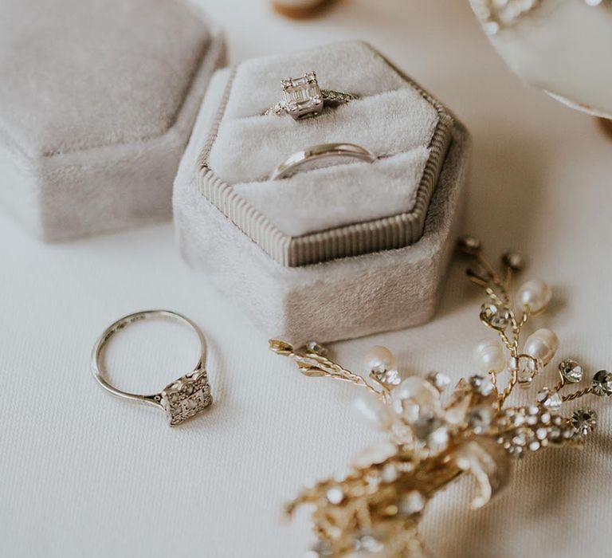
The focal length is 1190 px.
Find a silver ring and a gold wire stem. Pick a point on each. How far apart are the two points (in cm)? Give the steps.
Silver ring: pixel (175, 391), depth ≈ 19.9 cm
Gold wire stem: pixel (323, 367), depth ≈ 20.6 cm
Difference across the image ≈ 2.5 cm
Depth difference = 20.6 - 19.9 = 0.7 cm
Straight-line distance = sqrt(difference across the image^2 + depth difference^2) = sqrt(2.5^2 + 0.7^2) = 2.6 cm
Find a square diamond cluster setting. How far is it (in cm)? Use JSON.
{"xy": [186, 397], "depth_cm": 19.9}
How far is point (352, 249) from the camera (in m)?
0.20
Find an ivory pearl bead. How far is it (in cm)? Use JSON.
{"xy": [416, 399], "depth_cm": 18.1}
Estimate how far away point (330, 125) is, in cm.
20.6
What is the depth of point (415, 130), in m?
0.21
